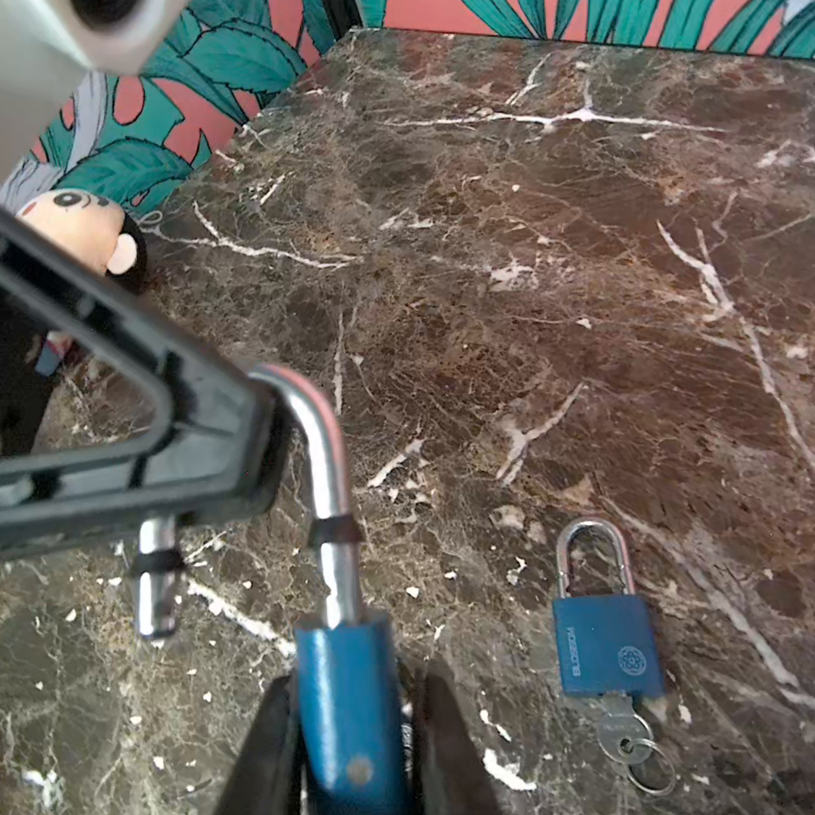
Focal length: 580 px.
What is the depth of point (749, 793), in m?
0.205
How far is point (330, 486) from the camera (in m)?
0.083
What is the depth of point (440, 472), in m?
0.319
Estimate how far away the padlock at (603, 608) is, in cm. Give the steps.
Actual size ≈ 7.1 cm
Endpoints: (592, 518), (613, 691)
Apparent size = √((613 - 592)² + (691 - 518)²) = 174 px
Depth = focal length × actual size / apparent size = 580 × 7.1 / 174 = 23.7 cm
